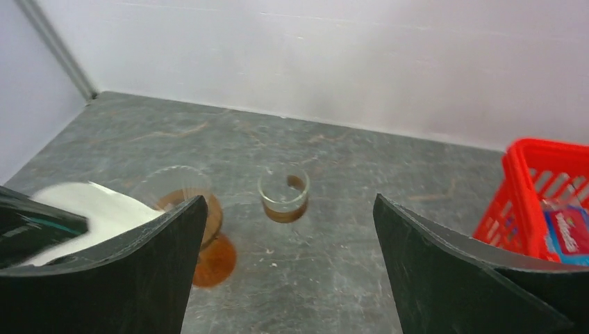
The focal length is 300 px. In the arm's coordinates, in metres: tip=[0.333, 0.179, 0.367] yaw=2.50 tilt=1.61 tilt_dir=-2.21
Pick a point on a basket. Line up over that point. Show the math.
Basket: at (544, 163)
Going straight down, the gripper lands: below the picture
Offset right in the picture ≈ 0.275 m
Offset up in the picture ≈ 0.132 m
Picture right, in the arm's axes = (cos(yaw), sin(yaw)) = (cos(2.50), sin(2.50)) = (-0.801, 0.598)
Picture up, in the arm's axes = (-sin(yaw), cos(yaw)) = (-0.598, -0.801)
Move = offset right × picture right + offset up × picture up = 0.275 × (-0.801, 0.598) + 0.132 × (-0.598, -0.801) = (-0.299, 0.059) m
New position = tip + move = (0.333, 0.179) + (-0.299, 0.059) = (0.034, 0.238) m
Length of the move = √((-0.299)² + 0.059²) = 0.305 m
Already lined up (within 0.02 m)? 0.305 ≥ 0.02, so no
